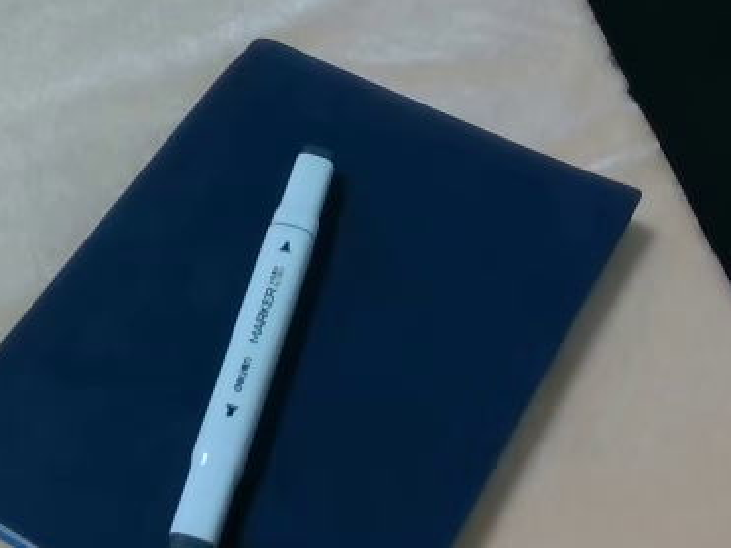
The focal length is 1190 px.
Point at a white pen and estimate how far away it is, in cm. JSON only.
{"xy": [245, 379], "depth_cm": 35.7}
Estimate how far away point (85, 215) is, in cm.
41.6
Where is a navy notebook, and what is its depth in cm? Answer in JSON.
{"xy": [464, 243], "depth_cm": 39.8}
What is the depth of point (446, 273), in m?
0.392
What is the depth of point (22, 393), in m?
0.370
